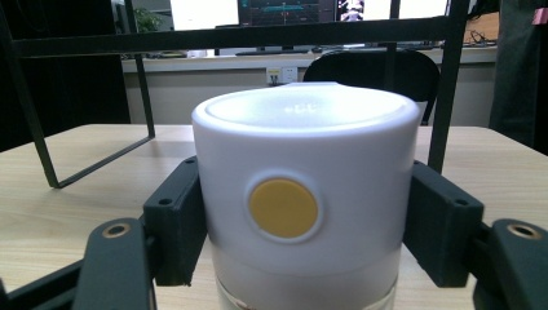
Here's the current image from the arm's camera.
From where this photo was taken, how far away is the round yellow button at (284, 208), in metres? 0.062 m.
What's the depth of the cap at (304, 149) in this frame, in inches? 2.3 in.
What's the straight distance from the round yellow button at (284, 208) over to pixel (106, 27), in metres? 1.591 m.
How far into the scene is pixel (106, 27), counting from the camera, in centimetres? 130.9 cm.
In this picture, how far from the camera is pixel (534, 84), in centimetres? 100.9 cm.
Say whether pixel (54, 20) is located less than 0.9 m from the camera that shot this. Nope.
